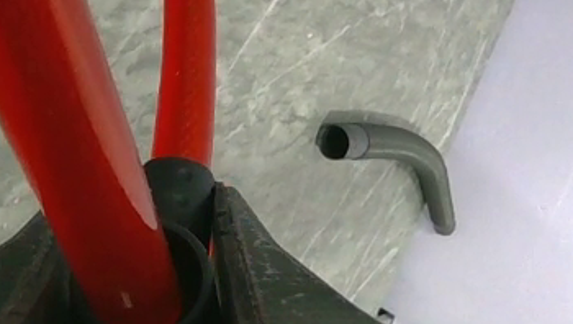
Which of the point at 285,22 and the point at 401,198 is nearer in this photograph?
the point at 285,22

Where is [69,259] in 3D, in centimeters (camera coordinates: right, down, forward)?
(-2.9, 1.3, 9.2)

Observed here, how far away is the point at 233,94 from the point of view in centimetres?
35.9

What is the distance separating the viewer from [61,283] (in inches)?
3.76

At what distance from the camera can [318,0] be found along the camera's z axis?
0.393 metres

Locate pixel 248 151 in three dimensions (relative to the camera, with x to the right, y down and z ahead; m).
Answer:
(-0.023, -0.006, 0.398)

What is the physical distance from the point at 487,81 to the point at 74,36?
762mm

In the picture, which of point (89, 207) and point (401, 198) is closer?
point (89, 207)

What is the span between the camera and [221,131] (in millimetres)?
366

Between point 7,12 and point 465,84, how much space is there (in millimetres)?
673

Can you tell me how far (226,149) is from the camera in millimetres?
376

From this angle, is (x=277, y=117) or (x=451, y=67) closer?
(x=277, y=117)

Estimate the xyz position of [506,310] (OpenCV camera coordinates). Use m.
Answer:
(0.224, 0.152, 0.782)

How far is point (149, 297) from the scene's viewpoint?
10.0cm

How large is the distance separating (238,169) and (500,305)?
48.2 centimetres

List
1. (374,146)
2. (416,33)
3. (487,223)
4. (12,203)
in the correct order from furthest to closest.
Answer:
1. (487,223)
2. (416,33)
3. (374,146)
4. (12,203)

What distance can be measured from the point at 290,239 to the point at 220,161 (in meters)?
0.141

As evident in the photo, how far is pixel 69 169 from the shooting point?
8.0cm

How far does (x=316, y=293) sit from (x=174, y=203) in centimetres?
4.6

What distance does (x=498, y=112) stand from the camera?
2.593 ft

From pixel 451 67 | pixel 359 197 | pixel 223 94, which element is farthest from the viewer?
pixel 451 67

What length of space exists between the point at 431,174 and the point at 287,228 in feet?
0.695

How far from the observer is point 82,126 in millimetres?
78
